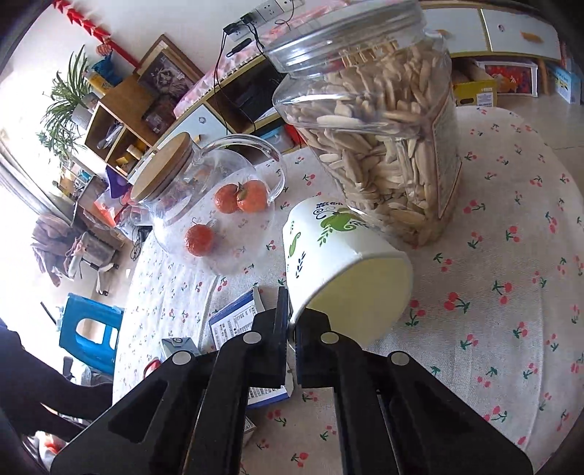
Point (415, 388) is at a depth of 5 cm.
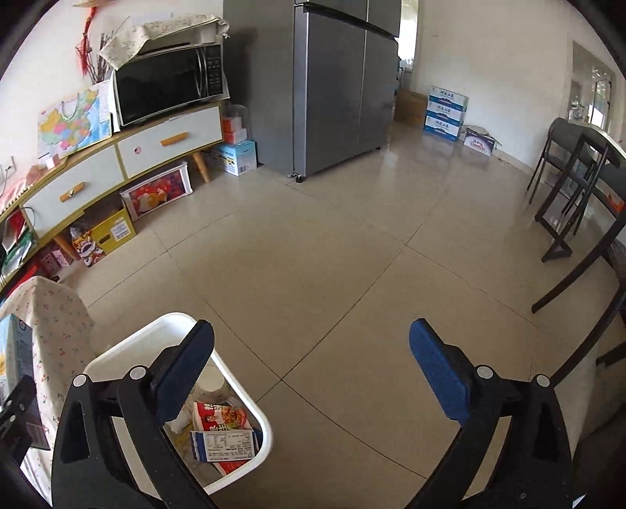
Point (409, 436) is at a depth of 37 cm.
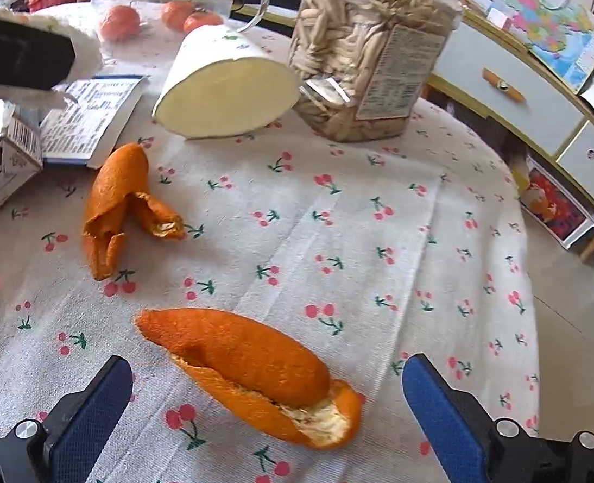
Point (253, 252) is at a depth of 16 cm.
